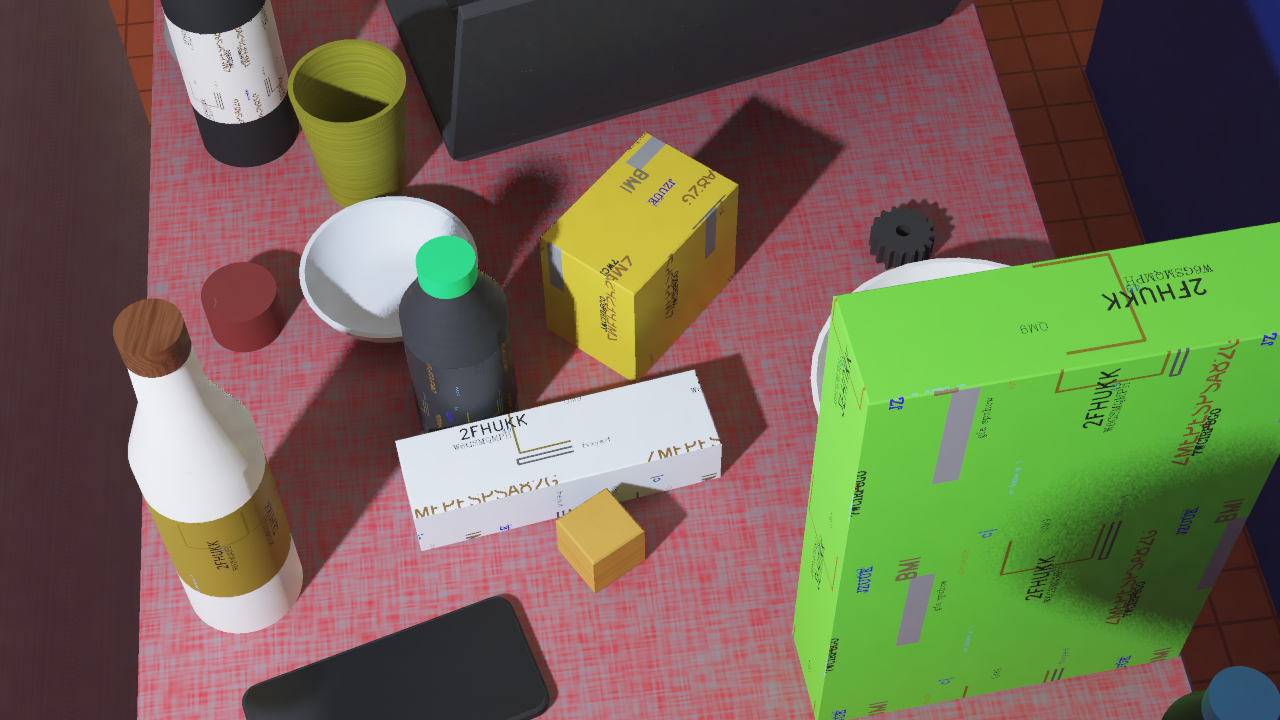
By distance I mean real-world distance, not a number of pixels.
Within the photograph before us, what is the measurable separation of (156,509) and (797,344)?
0.38 metres

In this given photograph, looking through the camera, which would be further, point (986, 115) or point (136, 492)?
point (136, 492)

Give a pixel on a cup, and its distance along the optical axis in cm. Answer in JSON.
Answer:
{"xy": [353, 96], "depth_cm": 113.7}

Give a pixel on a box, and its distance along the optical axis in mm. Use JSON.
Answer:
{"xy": [639, 256], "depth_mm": 1019}

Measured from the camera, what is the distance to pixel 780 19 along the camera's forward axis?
112.1cm

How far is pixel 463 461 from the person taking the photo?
100.5cm

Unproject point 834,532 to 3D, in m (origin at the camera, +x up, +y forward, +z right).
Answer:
(-0.074, 0.825, 0.084)

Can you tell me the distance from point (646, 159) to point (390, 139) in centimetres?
15.4

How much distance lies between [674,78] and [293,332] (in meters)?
0.28

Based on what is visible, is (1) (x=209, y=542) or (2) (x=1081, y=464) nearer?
(2) (x=1081, y=464)

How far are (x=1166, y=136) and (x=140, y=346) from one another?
1328mm

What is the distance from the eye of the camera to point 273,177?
1.16 meters

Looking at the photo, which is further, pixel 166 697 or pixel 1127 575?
pixel 166 697

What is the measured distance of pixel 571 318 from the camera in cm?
106.9

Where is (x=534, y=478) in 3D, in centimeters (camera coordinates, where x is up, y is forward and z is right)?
(-6.2, 99.9, -5.5)

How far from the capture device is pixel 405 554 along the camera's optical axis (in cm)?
101.5

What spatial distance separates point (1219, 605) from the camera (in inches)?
68.99

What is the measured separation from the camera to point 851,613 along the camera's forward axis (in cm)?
85.9

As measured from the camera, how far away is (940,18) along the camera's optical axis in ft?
4.00
